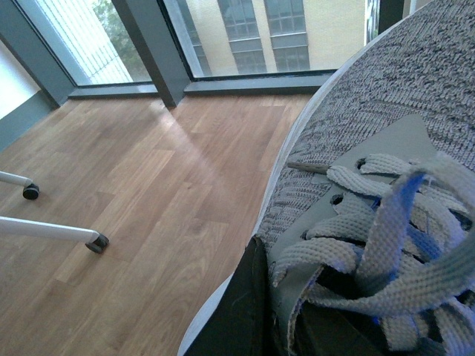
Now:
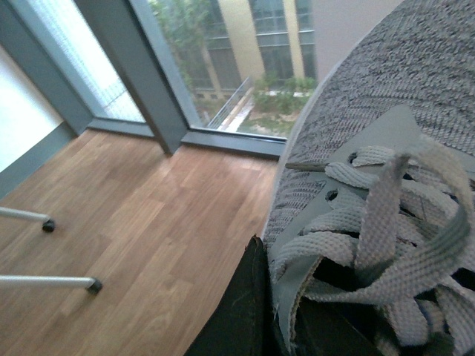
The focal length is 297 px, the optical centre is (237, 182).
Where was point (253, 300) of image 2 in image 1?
on the gripper
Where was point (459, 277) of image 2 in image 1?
on the gripper
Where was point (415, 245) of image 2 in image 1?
on the gripper
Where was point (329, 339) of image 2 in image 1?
on the gripper
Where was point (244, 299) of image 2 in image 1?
on the gripper
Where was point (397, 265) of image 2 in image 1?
on the gripper
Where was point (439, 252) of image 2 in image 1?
on the gripper
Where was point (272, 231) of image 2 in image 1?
on the gripper
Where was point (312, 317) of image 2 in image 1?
on the gripper
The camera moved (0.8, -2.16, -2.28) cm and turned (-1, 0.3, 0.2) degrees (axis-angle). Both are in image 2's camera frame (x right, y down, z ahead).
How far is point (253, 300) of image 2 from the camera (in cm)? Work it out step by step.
Match in image 1: it moves with the camera, so can't triangulate
Depth by eye ≈ 6.7 cm
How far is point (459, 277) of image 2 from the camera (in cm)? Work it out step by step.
Match in image 1: it moves with the camera, so can't triangulate
Depth by eye ≈ 6.7 cm
